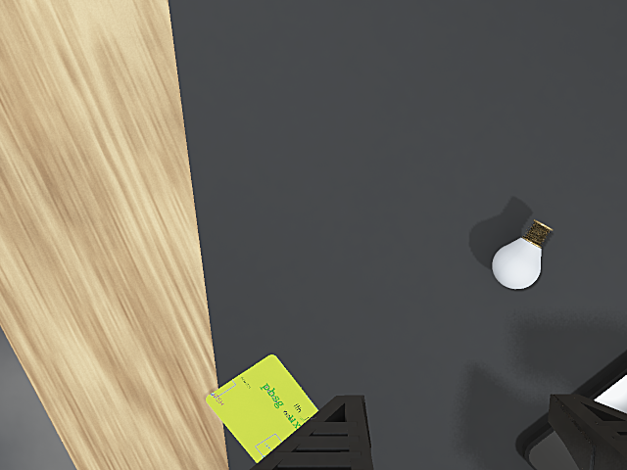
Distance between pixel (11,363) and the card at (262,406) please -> Roughly 93.5 cm in a straight line.
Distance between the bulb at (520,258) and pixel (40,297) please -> Roughly 27.9 cm in a straight line.
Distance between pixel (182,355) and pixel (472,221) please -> Roughly 19.1 cm in a straight line.
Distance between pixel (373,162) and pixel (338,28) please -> Roughly 7.3 cm in a straight line.
